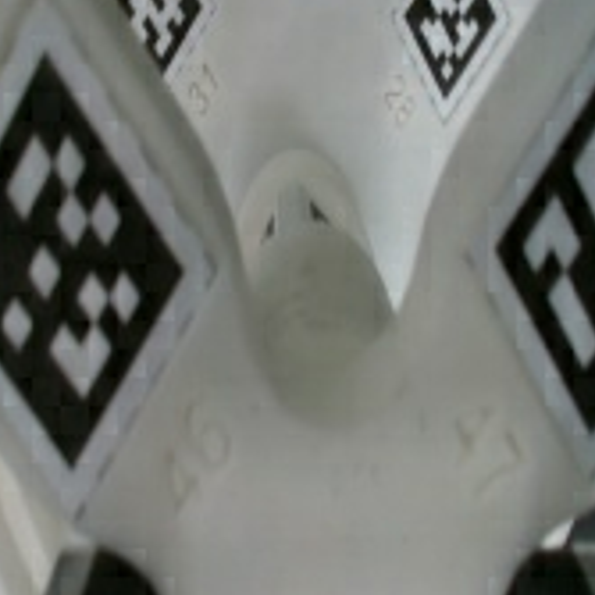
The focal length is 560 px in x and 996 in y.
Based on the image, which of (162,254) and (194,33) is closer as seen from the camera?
(162,254)

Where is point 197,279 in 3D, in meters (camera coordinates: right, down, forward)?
(-0.011, -0.001, 0.062)

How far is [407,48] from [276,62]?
40 mm

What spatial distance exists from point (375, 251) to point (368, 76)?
0.031 m

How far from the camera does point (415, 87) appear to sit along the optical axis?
17.4cm

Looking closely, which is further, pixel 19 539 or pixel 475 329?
pixel 19 539

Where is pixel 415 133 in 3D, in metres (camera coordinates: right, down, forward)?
(0.037, -0.029, 0.177)

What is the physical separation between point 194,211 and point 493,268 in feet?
0.108

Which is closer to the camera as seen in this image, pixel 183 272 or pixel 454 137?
pixel 183 272

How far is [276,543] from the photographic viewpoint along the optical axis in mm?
72

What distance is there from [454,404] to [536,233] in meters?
0.014

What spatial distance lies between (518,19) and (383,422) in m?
0.132

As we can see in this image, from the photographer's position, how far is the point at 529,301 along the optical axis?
0.063m

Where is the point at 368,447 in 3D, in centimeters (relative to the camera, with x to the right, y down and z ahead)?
(0.9, 1.0, 6.9)

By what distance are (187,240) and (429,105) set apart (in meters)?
0.130

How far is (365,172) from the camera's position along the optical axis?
0.178 meters

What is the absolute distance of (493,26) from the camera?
0.566 ft

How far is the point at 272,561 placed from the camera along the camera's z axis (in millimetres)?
72

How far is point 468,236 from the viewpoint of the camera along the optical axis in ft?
0.202

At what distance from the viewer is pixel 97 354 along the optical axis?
0.207 feet

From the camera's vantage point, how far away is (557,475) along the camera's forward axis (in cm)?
6.9
